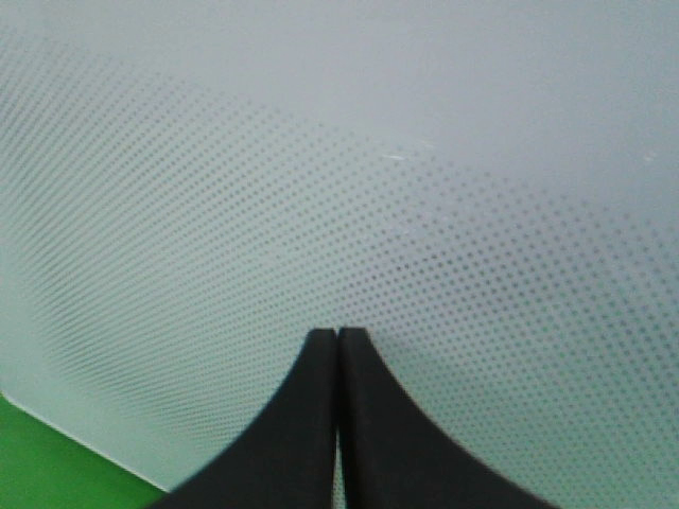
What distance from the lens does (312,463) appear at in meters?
0.068

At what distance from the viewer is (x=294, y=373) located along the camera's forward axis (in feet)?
0.311

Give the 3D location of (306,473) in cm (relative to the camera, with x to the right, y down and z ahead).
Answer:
(-0.4, 3.0, 6.5)

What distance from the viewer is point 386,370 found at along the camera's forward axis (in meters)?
0.096

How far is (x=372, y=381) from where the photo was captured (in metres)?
0.092

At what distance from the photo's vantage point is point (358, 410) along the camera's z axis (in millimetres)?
83

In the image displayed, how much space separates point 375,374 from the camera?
0.309ft

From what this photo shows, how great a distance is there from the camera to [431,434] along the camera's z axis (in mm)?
76

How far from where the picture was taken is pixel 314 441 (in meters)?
0.074

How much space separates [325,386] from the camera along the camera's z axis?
90 millimetres

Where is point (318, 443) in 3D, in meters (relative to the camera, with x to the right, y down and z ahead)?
(-0.003, 0.029, 0.073)

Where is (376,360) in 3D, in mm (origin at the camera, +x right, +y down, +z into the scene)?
(7, 25, 100)
